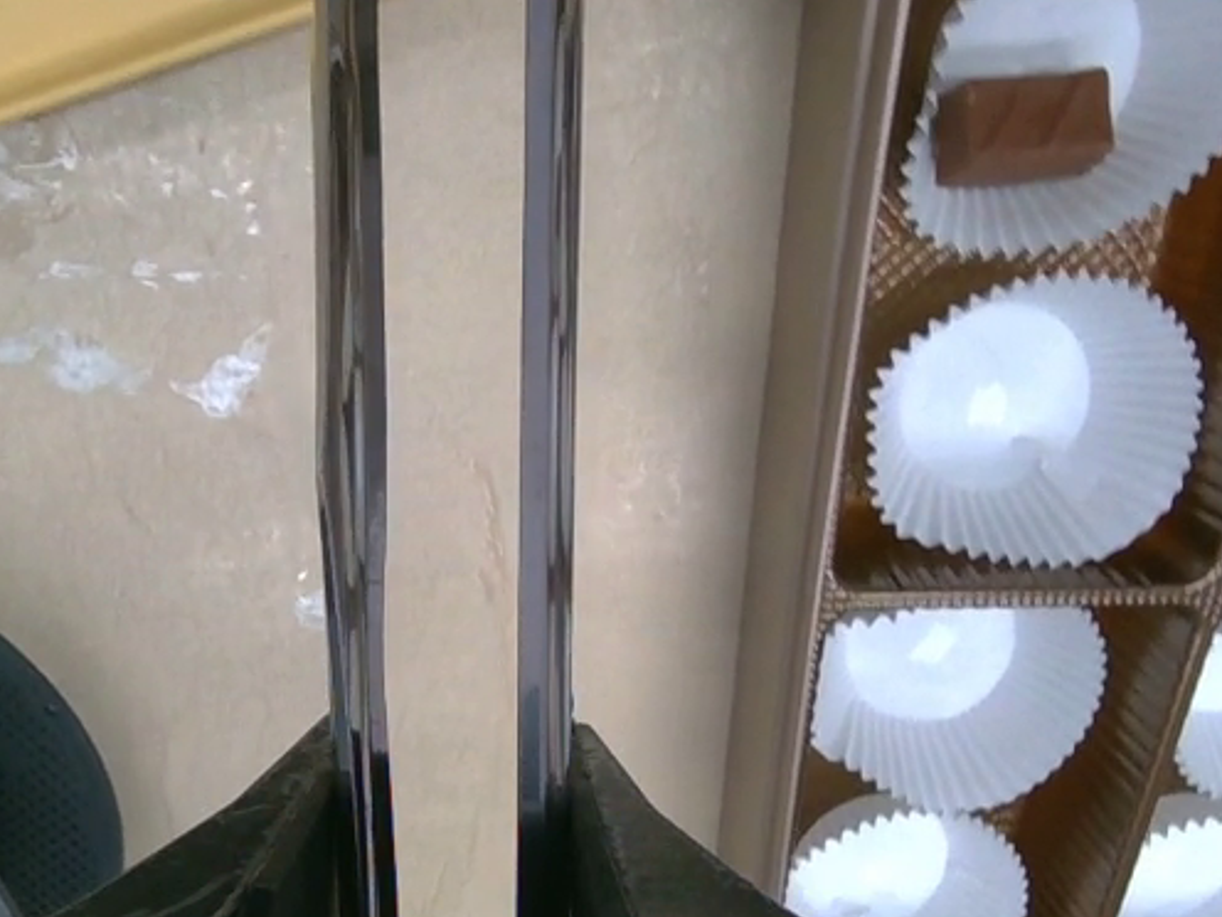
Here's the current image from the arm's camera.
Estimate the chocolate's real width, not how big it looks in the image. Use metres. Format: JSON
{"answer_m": 0.02}
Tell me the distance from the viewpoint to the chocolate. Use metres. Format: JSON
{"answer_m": 0.23}
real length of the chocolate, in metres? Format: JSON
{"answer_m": 0.04}
